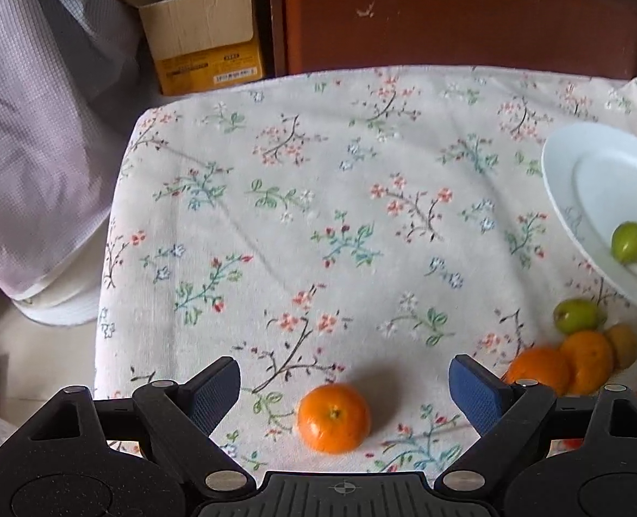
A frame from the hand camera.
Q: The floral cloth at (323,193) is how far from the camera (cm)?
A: I'd estimate 26.8 centimeters.
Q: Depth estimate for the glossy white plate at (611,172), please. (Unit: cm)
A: The glossy white plate at (611,172) sits about 27.8 centimeters away.
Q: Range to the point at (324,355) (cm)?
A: Roughly 20.7 centimeters.
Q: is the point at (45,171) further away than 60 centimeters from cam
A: Nope
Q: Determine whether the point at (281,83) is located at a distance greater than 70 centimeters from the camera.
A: Nope
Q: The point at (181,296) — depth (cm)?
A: The point at (181,296) sits about 22.6 centimeters away.
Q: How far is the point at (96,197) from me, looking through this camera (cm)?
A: 44.1 centimeters or so.
